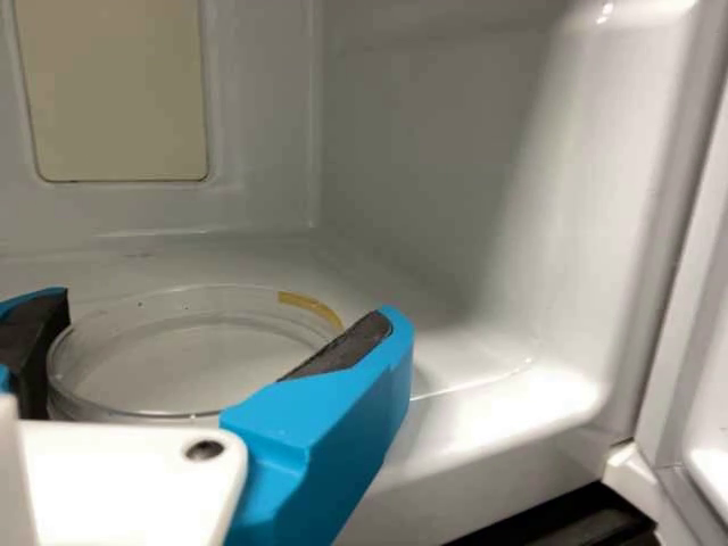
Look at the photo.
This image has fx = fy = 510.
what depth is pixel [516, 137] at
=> 0.212 meters.
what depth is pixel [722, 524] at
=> 0.154 meters.
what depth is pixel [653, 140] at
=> 0.159 meters.
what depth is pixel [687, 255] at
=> 0.166 meters.
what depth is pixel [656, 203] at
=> 0.162 meters.
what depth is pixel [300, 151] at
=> 0.374 meters.
